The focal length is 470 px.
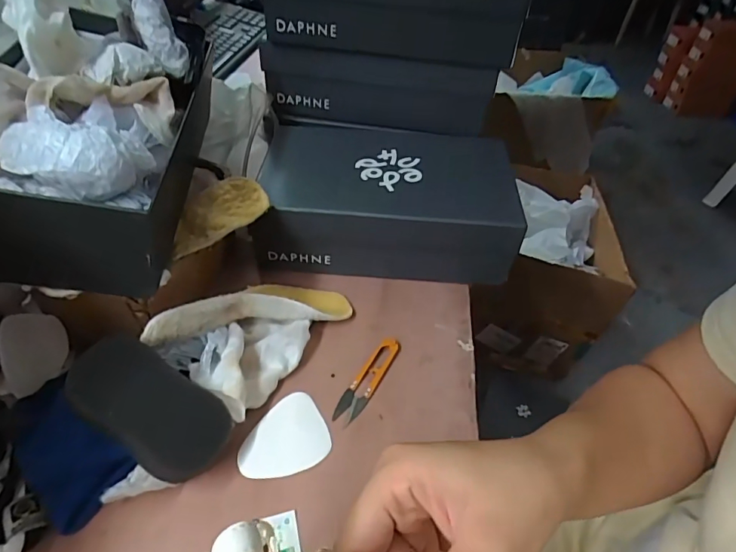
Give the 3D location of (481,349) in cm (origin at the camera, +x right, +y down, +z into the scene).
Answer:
(30.5, 19.8, 125.2)

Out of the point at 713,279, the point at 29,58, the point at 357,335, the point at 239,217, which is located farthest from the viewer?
the point at 713,279

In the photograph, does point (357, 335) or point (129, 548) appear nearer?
point (129, 548)

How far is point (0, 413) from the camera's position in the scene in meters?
0.371

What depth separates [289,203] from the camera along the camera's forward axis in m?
0.492

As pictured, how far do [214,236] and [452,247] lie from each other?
24.9 centimetres

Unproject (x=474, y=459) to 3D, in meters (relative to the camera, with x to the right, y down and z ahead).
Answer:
(0.046, 0.080, 0.202)

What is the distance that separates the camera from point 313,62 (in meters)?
0.570

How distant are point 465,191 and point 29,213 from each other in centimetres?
39.5

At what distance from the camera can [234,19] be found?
1041 millimetres

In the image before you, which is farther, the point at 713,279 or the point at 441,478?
the point at 713,279

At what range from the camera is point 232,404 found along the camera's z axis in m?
0.397

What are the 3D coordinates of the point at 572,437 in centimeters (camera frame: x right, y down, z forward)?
(10.5, 8.2, 23.8)

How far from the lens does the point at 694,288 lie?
5.501 ft

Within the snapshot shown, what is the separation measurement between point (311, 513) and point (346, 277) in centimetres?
26.1

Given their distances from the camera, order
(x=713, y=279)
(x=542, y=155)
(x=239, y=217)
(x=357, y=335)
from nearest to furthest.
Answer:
(x=239, y=217)
(x=357, y=335)
(x=542, y=155)
(x=713, y=279)

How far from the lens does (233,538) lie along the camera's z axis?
144mm

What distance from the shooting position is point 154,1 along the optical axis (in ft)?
1.315

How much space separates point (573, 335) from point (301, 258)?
84.1 centimetres

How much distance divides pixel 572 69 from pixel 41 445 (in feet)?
6.072

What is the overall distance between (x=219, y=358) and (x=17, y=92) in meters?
0.253

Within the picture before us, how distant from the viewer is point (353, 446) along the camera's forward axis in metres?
0.407

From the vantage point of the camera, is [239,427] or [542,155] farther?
[542,155]
